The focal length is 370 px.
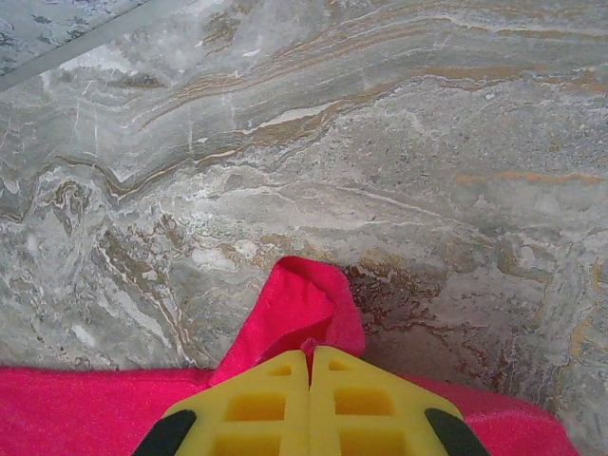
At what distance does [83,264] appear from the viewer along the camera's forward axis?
1.068 ft

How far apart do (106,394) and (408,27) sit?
13.79 inches

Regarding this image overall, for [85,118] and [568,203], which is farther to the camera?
[85,118]

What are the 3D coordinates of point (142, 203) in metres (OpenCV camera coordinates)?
(-0.131, -0.020, 0.297)

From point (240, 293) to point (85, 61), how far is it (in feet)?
0.85

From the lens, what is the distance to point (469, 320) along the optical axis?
0.643 ft

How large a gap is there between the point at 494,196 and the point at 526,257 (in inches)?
1.38

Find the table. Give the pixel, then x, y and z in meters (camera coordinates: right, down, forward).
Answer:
(380, 142), at (0.044, -0.050, 0.218)

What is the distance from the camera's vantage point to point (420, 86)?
0.686 ft

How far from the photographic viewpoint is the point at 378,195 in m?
0.22

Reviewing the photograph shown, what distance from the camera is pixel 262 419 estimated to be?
0.07m

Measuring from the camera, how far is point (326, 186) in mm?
231

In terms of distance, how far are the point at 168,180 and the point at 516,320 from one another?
24.9 centimetres

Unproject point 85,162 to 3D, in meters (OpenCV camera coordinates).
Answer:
(-0.195, -0.058, 0.327)

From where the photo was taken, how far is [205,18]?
0.28 metres

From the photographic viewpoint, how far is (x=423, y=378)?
0.20 meters

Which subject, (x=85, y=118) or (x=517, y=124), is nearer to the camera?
(x=517, y=124)

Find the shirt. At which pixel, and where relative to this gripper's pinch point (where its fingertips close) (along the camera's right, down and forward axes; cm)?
(299, 304), offset (-0.4, 1.0, 13.0)

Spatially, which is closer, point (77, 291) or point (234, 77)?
point (234, 77)
